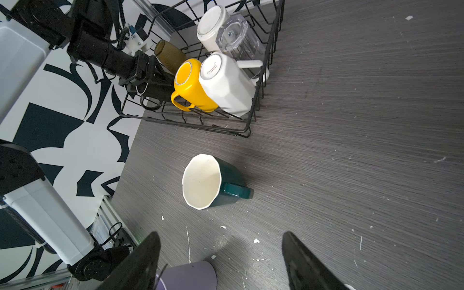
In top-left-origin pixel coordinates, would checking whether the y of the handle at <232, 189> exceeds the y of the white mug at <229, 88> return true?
yes
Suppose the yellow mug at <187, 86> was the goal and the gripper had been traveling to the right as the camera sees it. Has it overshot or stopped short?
overshot
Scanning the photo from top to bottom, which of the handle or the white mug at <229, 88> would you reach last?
the handle
